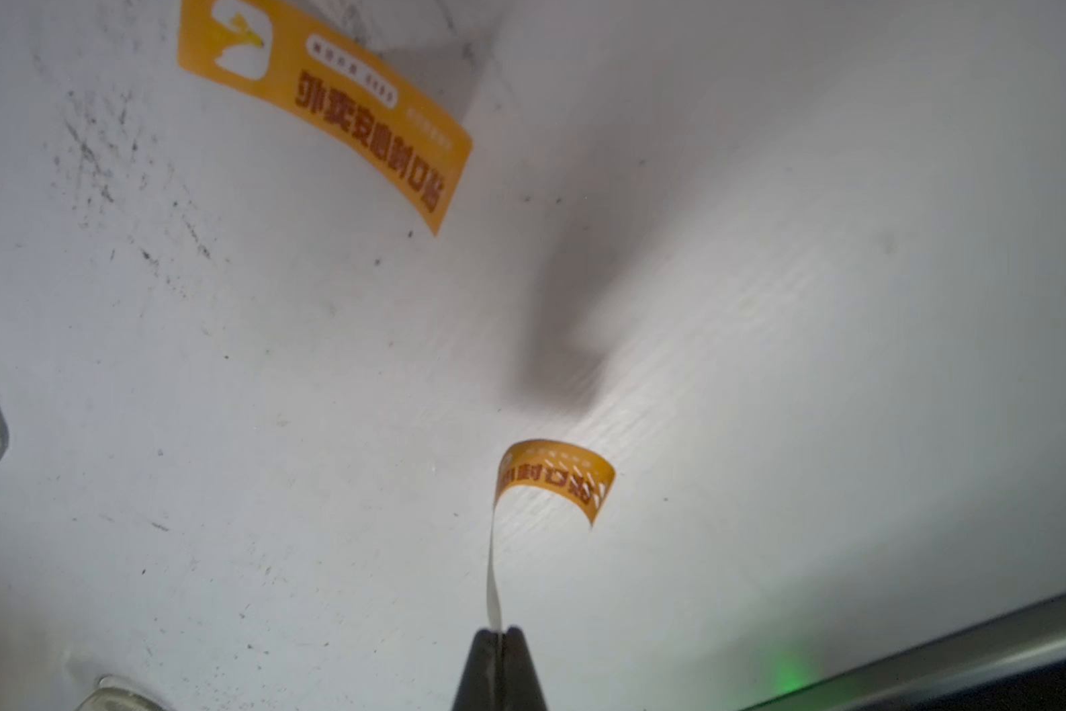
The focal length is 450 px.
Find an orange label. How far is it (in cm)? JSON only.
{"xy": [253, 44], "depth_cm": 10.1}
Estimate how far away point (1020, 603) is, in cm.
12.9
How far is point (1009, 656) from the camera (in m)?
0.134
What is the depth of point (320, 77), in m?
0.107
